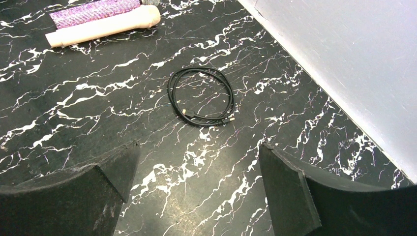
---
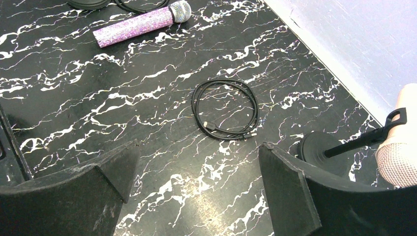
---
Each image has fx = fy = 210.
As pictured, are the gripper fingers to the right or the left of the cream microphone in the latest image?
left
